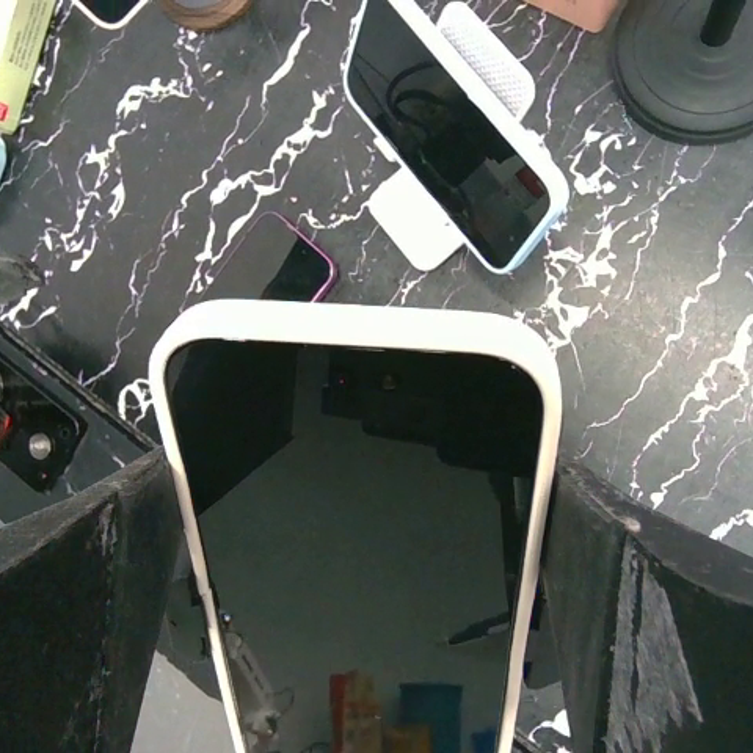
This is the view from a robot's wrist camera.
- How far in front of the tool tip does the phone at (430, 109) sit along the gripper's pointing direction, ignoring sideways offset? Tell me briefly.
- Around 0.247m forward.
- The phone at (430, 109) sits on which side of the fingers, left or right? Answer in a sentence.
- It's right for the phone at (430, 109).
